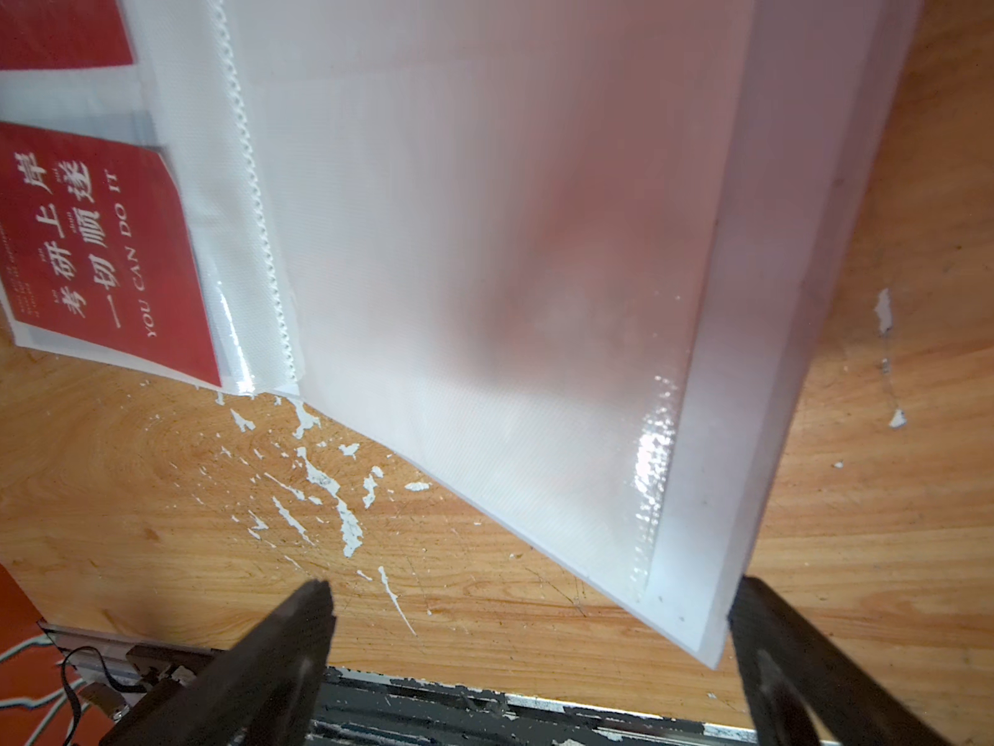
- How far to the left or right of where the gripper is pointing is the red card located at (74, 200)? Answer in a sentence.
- Lining my fingers up with the red card located at (74, 200) takes a sideways move of 17.1cm to the left.
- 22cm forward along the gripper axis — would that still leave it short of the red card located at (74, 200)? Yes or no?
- No
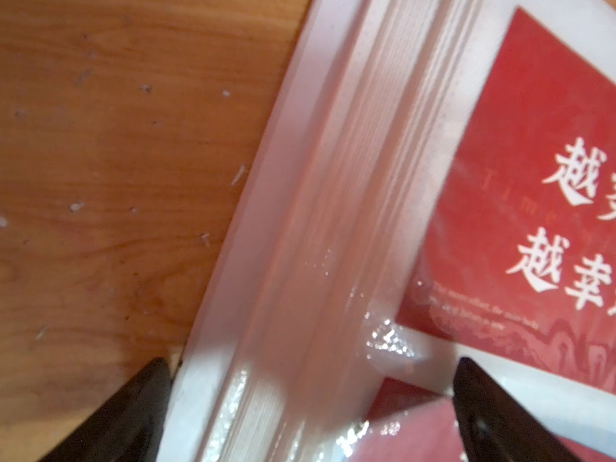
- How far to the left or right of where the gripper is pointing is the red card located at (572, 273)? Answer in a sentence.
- Lining my fingers up with the red card located at (572, 273) takes a sideways move of 9.2cm to the right.
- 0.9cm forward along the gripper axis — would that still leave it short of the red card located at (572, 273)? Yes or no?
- Yes
